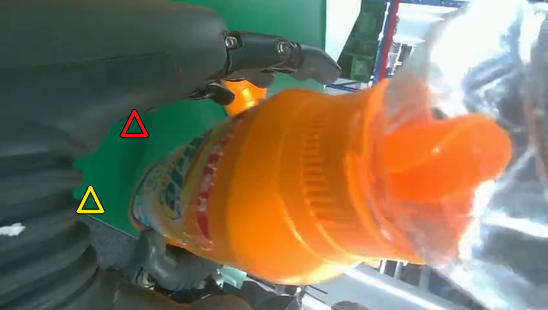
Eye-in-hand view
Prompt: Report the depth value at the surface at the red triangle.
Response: 32.1 cm

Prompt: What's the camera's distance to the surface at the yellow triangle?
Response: 29.3 cm

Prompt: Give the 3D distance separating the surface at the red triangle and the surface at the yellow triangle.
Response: 9.6 cm

